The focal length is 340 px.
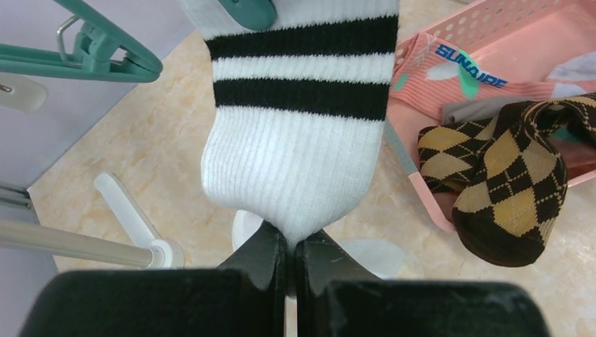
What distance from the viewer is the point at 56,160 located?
2.018ft

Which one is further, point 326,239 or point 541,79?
point 541,79

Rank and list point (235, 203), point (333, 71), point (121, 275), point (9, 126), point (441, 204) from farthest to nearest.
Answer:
point (9, 126) > point (441, 204) > point (235, 203) > point (333, 71) > point (121, 275)

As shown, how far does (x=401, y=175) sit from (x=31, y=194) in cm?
63.4

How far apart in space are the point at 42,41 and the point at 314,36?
0.570 metres

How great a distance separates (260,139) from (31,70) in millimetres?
82

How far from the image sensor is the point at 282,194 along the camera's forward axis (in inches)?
4.25

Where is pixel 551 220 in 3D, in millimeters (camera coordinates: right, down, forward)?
(200, 41, 270)

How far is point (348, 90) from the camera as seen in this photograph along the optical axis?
99 mm

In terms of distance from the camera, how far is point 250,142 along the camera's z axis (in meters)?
0.113

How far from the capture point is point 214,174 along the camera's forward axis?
4.80 inches

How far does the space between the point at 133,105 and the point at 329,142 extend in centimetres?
58.3

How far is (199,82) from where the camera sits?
0.560m

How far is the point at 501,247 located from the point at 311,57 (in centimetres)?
25.2

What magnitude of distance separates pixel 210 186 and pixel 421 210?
1.055 feet

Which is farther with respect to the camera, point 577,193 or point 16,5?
point 16,5

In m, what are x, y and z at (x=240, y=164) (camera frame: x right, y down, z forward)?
(-0.019, -0.001, 0.115)

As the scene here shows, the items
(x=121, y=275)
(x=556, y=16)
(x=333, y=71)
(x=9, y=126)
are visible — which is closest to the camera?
(x=121, y=275)

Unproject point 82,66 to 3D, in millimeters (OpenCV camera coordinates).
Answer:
(-77, -36, 119)

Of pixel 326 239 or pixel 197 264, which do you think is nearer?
pixel 326 239

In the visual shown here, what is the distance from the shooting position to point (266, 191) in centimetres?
11.0

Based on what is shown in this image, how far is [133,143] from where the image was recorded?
56.2 centimetres

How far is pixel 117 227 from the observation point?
1.690 feet
